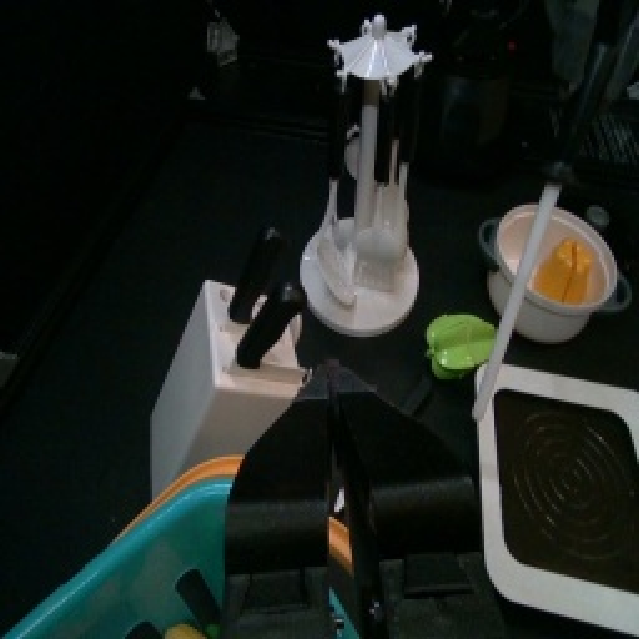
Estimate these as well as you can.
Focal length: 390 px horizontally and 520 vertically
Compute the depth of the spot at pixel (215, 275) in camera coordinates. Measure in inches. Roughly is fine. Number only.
19

